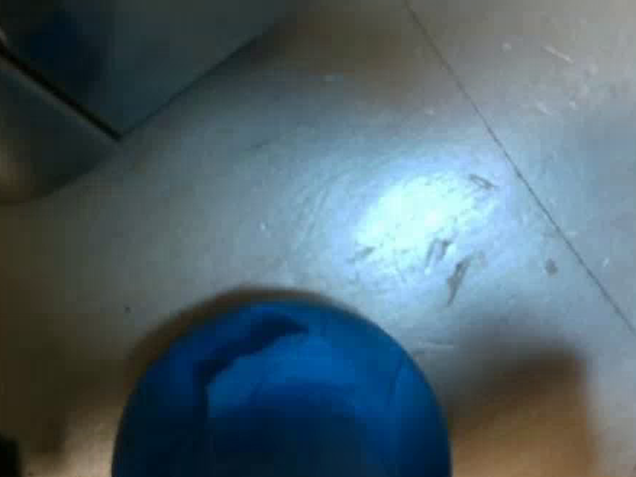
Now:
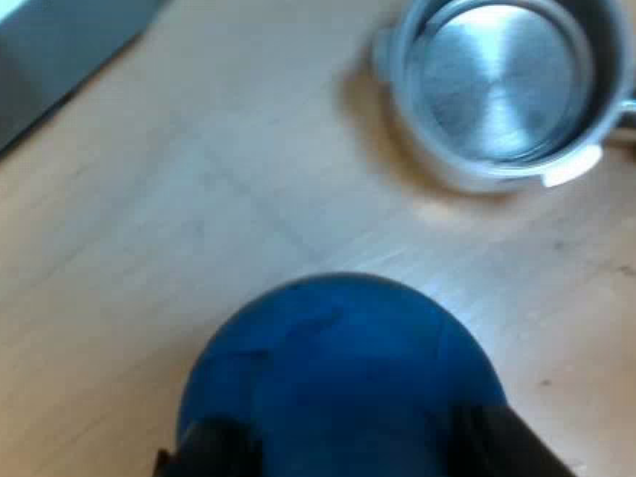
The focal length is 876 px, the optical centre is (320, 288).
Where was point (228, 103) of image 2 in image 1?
[519, 22]
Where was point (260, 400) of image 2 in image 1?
moved
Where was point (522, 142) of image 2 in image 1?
out of view
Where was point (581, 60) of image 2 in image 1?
out of view
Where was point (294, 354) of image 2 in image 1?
moved
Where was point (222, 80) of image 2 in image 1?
out of view
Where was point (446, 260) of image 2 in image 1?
out of view
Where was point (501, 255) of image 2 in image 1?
out of view
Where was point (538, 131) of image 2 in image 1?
out of view
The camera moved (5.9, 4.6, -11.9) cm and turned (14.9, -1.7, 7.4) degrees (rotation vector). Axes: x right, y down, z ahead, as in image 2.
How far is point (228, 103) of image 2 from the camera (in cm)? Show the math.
Match in image 1: (519, 22)
Lens distortion: small
Corrected for the turn = (519, 22) rotated by (-14.9, 1.7, -7.4) degrees = (516, 232)
Disparity in x = 516 - 228 = 288 px
Pixels from centre = 516 - 320 = 196 px
Depth = (focal length * move right - pixels from centre * move ahead) / disparity = (876 * 5.9 - 196 * (-11.9)) / 288 = (5168.4 - (-2332.4)) / 288 = 7500.8 / 288 = 26.0 cm
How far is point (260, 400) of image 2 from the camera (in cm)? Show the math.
Match in image 1: it moved, so can't triangulate
Depth: about 12.1 cm
